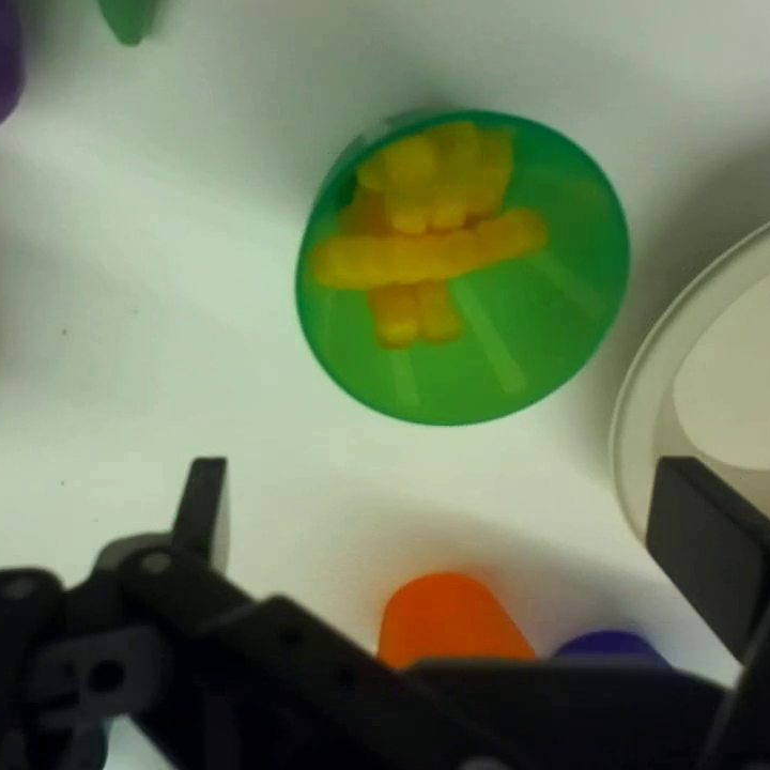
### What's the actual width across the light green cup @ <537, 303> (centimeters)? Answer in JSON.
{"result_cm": 7.9}

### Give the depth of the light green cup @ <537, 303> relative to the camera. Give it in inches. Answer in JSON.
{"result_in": 8.1}

